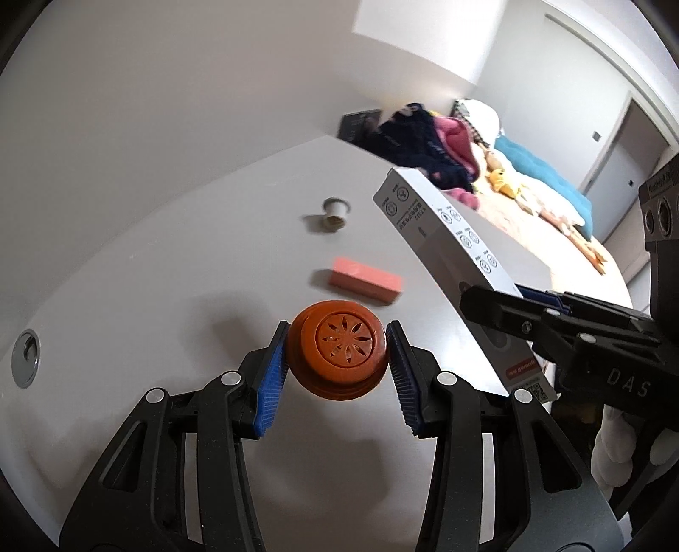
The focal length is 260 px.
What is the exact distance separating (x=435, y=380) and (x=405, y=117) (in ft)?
1.915

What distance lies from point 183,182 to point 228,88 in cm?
12.4

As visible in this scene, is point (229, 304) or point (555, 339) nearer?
point (555, 339)

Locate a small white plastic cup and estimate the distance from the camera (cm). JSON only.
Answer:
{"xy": [335, 211], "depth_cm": 28.2}

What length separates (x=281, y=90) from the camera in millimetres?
293

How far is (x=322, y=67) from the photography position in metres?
0.319

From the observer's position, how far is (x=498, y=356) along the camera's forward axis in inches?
4.67

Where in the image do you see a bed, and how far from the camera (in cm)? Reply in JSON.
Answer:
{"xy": [552, 204], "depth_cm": 115.3}

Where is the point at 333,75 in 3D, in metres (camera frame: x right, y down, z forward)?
(-0.012, -0.330, 0.354)

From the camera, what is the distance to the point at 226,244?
0.243m

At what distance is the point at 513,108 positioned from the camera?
184.4 cm

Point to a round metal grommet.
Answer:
[26,357]

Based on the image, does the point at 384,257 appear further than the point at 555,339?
Yes

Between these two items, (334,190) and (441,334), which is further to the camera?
(334,190)

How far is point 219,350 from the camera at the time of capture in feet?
0.580

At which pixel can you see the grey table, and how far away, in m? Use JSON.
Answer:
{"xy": [149, 263], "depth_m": 0.205}

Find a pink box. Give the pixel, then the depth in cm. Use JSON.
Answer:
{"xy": [366, 280], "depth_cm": 22.8}

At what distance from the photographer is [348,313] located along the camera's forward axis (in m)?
0.104

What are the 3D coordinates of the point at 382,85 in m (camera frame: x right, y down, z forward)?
(0.101, -0.441, 0.504)

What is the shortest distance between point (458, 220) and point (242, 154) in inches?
12.06

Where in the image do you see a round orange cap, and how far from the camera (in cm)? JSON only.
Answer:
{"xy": [338, 355], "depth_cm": 9.3}

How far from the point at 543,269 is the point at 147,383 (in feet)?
1.786

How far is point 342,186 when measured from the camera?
35.0 centimetres
